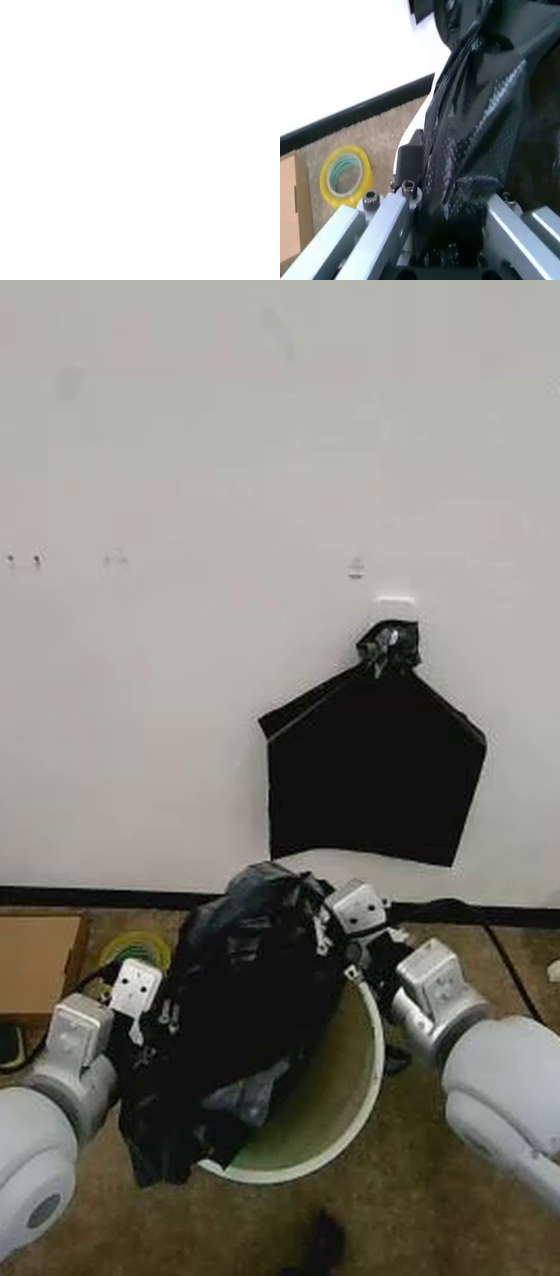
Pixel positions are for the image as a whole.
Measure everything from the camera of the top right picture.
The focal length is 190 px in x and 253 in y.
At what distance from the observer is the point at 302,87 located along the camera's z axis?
1.406ft

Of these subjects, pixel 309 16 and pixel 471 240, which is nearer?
pixel 471 240

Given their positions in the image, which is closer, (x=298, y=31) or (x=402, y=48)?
(x=298, y=31)

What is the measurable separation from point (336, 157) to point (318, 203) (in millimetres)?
97

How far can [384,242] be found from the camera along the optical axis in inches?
2.62

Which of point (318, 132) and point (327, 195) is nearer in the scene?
point (327, 195)

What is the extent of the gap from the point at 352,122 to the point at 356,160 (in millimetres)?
118

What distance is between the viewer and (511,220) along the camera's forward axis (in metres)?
0.074

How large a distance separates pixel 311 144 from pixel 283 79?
0.568 feet

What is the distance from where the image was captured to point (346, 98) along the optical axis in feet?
1.636

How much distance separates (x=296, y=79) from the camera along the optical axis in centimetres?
41.0

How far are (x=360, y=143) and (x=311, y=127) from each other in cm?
13.9

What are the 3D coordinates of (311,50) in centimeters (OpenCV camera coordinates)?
(-22.9, -14.2, 38.7)

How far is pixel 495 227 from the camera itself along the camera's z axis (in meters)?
0.077

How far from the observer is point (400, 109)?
57.6cm

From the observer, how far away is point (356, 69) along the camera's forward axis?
0.457 m

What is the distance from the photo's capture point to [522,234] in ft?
0.227

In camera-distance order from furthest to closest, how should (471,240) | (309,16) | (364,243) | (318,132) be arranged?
(318,132) → (309,16) → (471,240) → (364,243)

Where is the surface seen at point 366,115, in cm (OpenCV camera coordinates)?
(-15.8, -5.4, 55.4)

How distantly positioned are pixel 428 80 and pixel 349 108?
0.238 metres

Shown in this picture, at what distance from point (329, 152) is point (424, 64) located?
32.6cm

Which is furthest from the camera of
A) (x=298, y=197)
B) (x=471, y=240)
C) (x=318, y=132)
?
(x=318, y=132)

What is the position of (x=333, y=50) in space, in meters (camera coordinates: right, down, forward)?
(-0.189, -0.148, 0.406)
